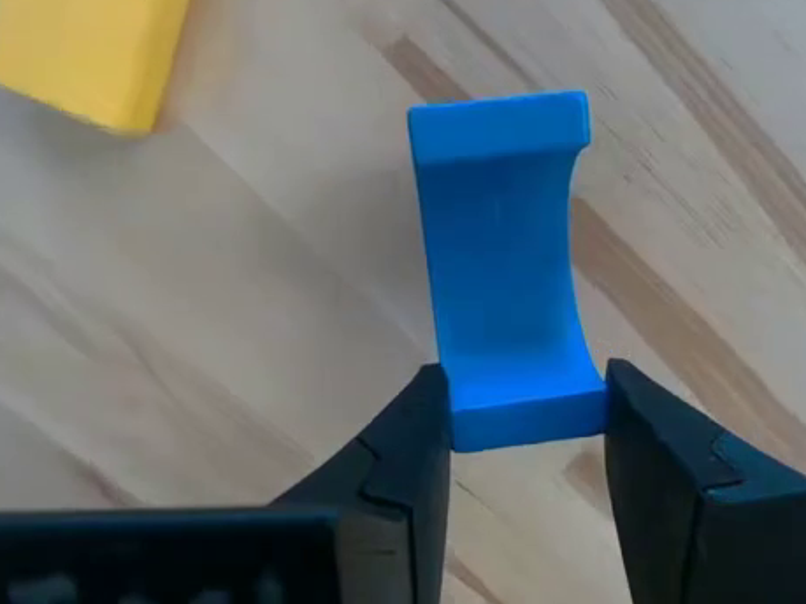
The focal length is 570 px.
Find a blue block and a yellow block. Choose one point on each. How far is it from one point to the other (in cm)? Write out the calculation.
Blue block: at (496, 146), depth ≈ 9.4 cm
Yellow block: at (81, 27), depth ≈ 11.2 cm
Gap across the image ≈ 8.6 cm
Depth gap = 11.2 - 9.4 = 1.8 cm
Straight-line distance = √(gap across the image² + depth gap²) = √(8.6² + 1.8²) = 8.8 cm
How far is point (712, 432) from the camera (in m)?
0.076
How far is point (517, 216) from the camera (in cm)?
10.3
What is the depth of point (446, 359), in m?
0.103
